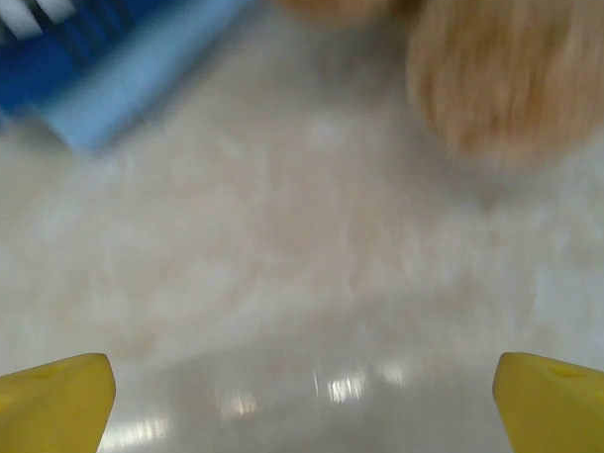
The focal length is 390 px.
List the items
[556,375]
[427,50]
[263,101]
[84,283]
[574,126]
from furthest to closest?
1. [263,101]
2. [84,283]
3. [427,50]
4. [574,126]
5. [556,375]

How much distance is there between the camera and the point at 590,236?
0.19 metres

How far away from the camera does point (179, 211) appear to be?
0.19m

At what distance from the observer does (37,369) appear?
0.08m

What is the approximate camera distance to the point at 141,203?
19.0cm

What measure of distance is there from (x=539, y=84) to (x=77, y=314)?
0.638 ft

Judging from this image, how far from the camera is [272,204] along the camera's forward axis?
19.2cm

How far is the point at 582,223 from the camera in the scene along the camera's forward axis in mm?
192

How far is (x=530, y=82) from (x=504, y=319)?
0.346ft

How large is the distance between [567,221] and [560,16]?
0.12 m

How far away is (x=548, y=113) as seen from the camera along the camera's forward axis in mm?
115

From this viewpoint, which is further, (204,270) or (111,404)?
(204,270)

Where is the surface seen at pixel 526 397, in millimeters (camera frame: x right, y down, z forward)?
(48, 36, 82)

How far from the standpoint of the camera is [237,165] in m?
0.20

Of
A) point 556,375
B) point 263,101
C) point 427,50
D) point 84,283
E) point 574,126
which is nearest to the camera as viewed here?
point 556,375

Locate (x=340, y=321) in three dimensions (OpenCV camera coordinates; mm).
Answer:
(17, 42, 171)

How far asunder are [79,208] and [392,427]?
0.17 metres

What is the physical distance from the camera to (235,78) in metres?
0.22

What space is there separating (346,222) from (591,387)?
12.6 cm

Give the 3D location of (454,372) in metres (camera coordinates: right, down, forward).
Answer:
(0.065, 0.062, 0.164)

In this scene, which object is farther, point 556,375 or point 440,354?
point 440,354

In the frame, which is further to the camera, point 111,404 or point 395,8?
point 395,8
